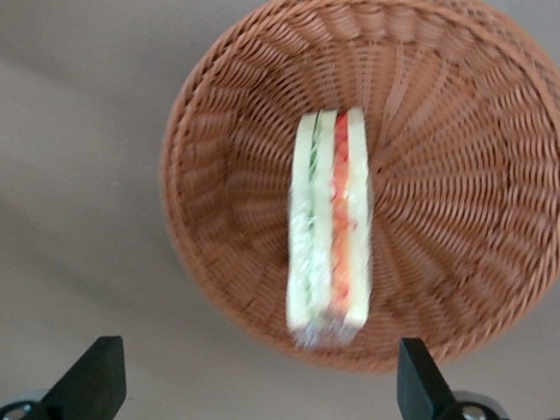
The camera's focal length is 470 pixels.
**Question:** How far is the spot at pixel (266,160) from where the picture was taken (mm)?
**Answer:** I'd estimate 369 mm.

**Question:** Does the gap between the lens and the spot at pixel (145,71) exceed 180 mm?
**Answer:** yes

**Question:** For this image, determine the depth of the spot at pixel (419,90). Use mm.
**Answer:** The camera is 328 mm from the spot at pixel (419,90).

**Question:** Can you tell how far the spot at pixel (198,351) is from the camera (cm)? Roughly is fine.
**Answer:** Roughly 47 cm.

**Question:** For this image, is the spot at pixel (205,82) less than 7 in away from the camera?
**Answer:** no

